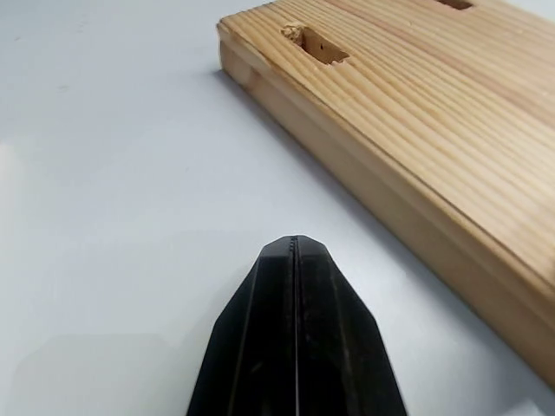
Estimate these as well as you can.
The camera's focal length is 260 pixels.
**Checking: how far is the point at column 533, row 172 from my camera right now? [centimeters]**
8.7 centimeters

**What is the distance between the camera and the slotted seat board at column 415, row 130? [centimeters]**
9.8 centimeters

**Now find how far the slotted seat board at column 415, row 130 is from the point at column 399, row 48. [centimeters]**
5.9 centimeters

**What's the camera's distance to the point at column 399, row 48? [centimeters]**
12.8 centimeters

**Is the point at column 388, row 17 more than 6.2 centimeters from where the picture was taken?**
yes

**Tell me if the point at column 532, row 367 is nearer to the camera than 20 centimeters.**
yes

